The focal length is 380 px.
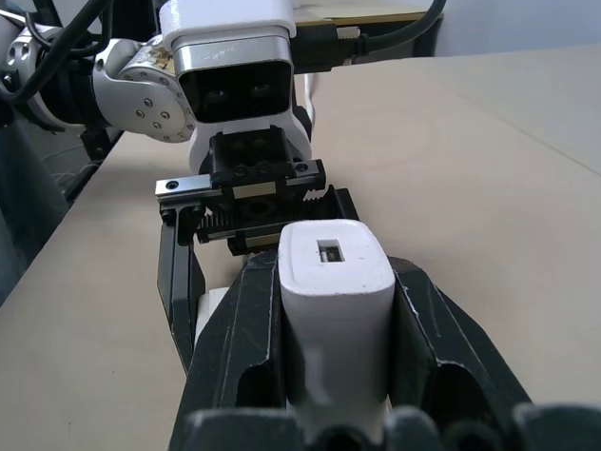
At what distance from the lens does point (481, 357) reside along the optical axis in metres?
0.061

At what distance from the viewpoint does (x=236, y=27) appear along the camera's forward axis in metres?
0.121

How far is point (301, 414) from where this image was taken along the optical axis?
0.075 metres

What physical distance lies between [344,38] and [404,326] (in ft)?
0.404

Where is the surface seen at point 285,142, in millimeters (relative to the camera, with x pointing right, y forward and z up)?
(-7, 169, 37)

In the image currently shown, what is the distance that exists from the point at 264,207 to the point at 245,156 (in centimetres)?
2.4

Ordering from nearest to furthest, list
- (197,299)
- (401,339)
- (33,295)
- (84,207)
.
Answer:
(401,339)
(197,299)
(33,295)
(84,207)

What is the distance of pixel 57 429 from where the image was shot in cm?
14.7

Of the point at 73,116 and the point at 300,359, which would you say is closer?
the point at 300,359

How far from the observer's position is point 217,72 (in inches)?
4.96

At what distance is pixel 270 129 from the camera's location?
169 millimetres

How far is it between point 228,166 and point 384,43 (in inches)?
3.25

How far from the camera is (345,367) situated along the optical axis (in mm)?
72

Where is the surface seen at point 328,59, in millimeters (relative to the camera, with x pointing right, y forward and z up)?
(11, 154, 68)

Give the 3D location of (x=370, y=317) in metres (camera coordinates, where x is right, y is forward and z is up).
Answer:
(0.013, 0.068, -0.017)

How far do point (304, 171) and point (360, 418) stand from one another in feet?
0.350

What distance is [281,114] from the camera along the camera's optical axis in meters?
0.163

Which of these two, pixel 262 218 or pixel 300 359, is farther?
pixel 262 218

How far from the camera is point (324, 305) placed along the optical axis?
0.217 feet

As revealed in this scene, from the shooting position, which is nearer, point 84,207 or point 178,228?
point 178,228

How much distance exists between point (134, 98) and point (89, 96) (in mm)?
34

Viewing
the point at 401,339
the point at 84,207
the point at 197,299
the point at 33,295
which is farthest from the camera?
the point at 84,207

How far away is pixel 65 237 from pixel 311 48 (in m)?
0.226
